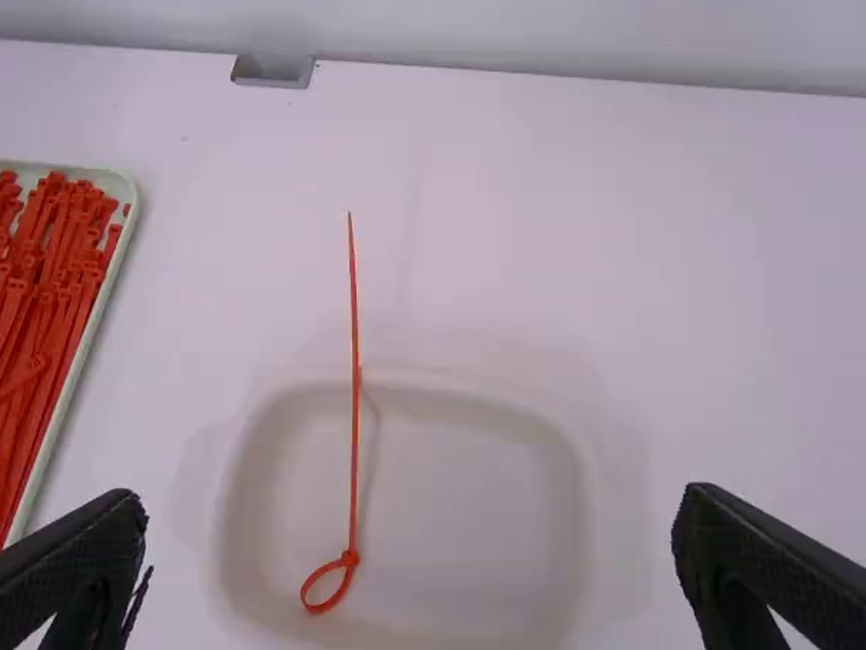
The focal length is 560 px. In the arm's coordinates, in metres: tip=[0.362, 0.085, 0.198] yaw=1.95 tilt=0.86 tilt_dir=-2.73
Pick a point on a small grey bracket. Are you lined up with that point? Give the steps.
Small grey bracket: pixel (271, 70)
Where the gripper would land if lowered straight down: (435, 544)
Error right in the picture ≈ -0.123 m
Error up in the picture ≈ 0.354 m
Picture right, in the arm's axes = (cos(yaw), sin(yaw)) = (cos(1.95), sin(1.95)) = (-0.370, 0.929)
Picture up, in the arm's axes = (-sin(yaw), cos(yaw)) = (-0.929, -0.370)
Move = error right * picture right + error up * picture up = -0.123 * (-0.370, 0.929) + 0.354 * (-0.929, -0.370) = (-0.283, -0.245) m
Target = tip + move = (0.362, 0.085) + (-0.283, -0.245) = (0.079, -0.160) m
Distance to move = sqrt((-0.283)^2 + (-0.245)^2) = 0.374 m
Lined up (within 0.02 m)? 0.374 >= 0.02, so no
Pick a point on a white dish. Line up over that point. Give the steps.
White dish: pixel (579, 450)
Where the gripper would land if lowered straight down: (435, 544)
Error right in the picture ≈ 0.074 m
Error up in the picture ≈ 0.044 m
Picture right, in the arm's axes = (cos(yaw), sin(yaw)) = (cos(1.95), sin(1.95)) = (-0.370, 0.929)
Picture up, in the arm's axes = (-sin(yaw), cos(yaw)) = (-0.929, -0.370)
Move = error right * picture right + error up * picture up = 0.074 * (-0.370, 0.929) + 0.044 * (-0.929, -0.370) = (-0.068, 0.052) m
Target = tip + move = (0.362, 0.085) + (-0.068, 0.052) = (0.294, 0.137) m
Distance to move = sqrt((-0.068)^2 + 0.052^2) = 0.086 m
Lined up already (within 0.02 m)? 0.086 >= 0.02, so no
